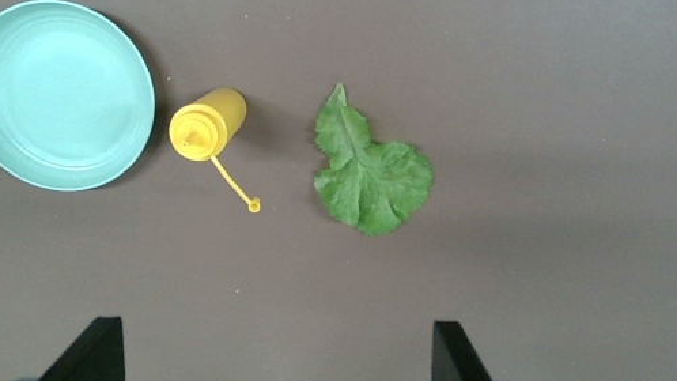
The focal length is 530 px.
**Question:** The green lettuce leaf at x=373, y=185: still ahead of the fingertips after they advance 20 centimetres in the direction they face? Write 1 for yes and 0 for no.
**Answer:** 1

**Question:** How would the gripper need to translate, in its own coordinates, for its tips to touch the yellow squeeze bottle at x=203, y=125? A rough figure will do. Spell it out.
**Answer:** left eight centimetres / up four centimetres / forward twenty-six centimetres

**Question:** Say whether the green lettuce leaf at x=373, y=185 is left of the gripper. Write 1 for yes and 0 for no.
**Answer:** 0

